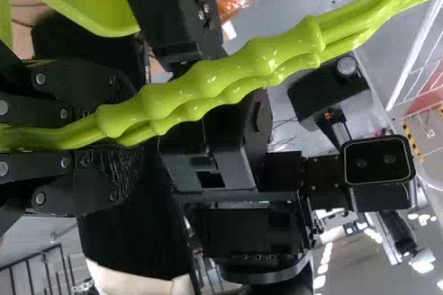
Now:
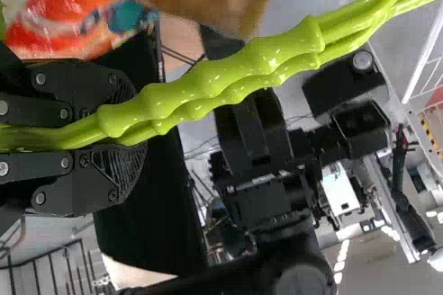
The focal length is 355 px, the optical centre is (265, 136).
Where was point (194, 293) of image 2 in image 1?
moved
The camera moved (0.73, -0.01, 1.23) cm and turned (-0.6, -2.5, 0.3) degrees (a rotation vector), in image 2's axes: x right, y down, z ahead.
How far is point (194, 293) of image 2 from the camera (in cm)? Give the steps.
In image 1: it moved, so can't triangulate
Depth by eye ~ 36.1 cm
